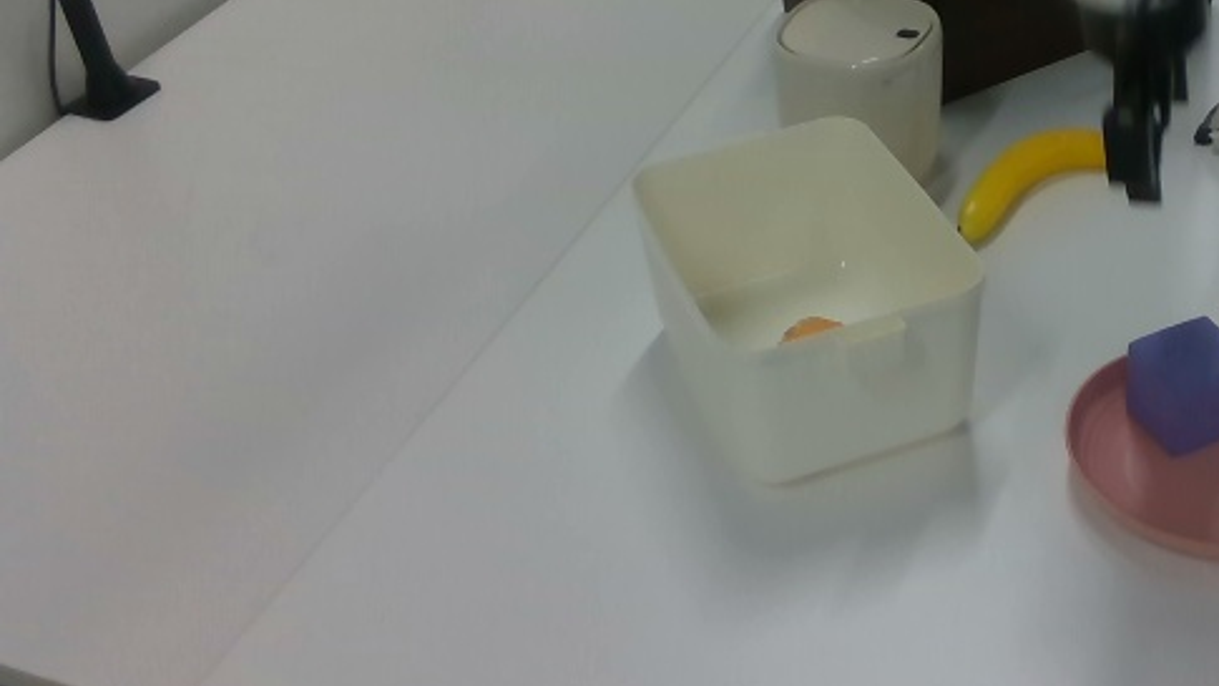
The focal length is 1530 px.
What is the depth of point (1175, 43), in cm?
89.4
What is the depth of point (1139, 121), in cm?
89.8
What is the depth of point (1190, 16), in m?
0.89
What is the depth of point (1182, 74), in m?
1.01
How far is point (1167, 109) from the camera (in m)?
0.94
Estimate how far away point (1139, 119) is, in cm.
89.8
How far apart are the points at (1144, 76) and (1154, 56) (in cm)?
1.7
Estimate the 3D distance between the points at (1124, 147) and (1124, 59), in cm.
5.2
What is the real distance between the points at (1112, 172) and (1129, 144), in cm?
2.6
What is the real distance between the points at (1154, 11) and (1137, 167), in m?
0.11
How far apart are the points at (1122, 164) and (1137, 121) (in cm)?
4.8
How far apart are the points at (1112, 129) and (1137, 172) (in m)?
0.04
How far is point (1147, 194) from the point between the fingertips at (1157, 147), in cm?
5.9
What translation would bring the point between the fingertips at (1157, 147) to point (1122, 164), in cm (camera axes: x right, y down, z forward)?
-3.8, 1.6, -7.1
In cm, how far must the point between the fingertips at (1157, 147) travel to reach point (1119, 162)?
8.2
